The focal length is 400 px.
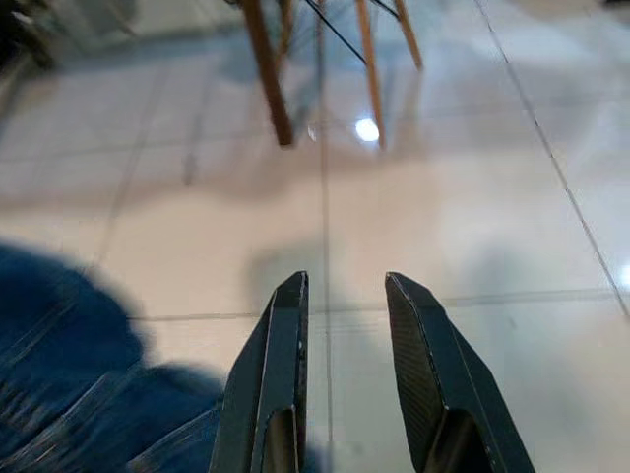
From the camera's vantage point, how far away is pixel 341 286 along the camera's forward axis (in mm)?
857

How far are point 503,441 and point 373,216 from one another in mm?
882

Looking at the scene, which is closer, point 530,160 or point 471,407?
point 471,407

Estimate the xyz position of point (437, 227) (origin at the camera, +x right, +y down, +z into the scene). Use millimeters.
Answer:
(276, -10, 899)

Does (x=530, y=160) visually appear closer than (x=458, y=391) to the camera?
No

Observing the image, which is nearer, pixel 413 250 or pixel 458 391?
pixel 458 391

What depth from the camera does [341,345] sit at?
794 millimetres

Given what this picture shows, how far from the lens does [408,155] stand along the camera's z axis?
1.023 meters

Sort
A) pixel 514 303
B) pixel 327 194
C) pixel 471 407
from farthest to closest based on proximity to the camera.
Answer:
pixel 327 194
pixel 514 303
pixel 471 407

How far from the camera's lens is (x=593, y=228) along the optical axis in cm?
84.9

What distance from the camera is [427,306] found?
8.9cm

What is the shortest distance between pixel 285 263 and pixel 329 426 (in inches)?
13.56

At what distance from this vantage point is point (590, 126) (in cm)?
99.2

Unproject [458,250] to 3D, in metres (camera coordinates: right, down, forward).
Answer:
(0.311, 0.042, 0.866)

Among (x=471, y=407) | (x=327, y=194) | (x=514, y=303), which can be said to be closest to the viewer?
(x=471, y=407)

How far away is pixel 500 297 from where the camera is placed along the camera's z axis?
81.1 centimetres

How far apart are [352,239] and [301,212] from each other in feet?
0.483

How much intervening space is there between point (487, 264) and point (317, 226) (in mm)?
381

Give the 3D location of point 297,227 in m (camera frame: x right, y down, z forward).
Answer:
(-0.039, -0.010, 0.948)

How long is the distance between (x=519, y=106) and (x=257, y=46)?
2.295 feet

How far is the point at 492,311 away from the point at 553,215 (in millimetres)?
271

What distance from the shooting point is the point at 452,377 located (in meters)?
0.072

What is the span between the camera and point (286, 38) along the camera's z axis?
100.4cm
